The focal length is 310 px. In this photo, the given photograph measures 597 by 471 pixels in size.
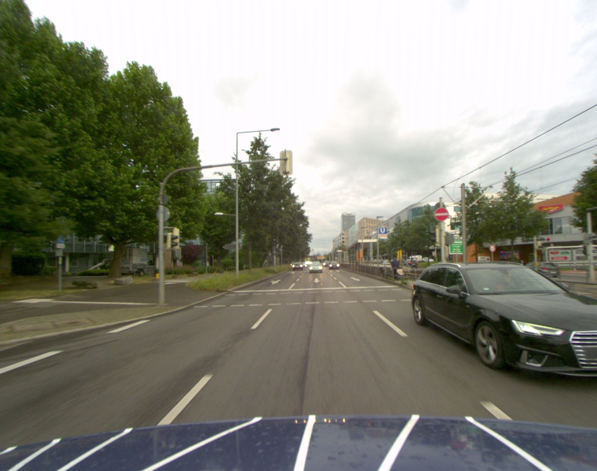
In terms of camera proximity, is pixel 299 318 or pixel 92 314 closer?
pixel 299 318

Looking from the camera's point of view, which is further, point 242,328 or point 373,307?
point 373,307

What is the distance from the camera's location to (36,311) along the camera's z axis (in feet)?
36.0

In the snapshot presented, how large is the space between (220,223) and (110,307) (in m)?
33.7

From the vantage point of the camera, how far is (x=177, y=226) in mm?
23623

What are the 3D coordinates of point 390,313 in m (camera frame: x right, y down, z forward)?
(2.86, 2.44, 9.16)

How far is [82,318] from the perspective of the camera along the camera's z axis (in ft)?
31.9

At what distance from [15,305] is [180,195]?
14730 mm

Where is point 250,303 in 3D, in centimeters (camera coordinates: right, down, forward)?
(-197, 287, 1262)

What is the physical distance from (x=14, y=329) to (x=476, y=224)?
187 feet

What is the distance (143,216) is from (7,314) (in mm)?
12988

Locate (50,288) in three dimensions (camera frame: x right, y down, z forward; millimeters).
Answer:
(-14106, 3106, 17974)

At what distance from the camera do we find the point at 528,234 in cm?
3800

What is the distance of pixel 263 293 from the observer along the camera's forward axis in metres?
16.4

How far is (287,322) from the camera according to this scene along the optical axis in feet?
26.8

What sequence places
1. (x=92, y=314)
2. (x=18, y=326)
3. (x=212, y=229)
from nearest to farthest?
(x=18, y=326) < (x=92, y=314) < (x=212, y=229)

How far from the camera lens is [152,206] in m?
21.1

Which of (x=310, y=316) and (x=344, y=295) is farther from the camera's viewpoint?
(x=344, y=295)

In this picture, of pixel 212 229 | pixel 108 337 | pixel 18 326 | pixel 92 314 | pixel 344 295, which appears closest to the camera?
pixel 108 337

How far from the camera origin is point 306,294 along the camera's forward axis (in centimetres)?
1488

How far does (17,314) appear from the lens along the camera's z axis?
1034 cm

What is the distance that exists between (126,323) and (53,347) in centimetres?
223

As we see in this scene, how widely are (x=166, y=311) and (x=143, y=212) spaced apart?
48.9 feet
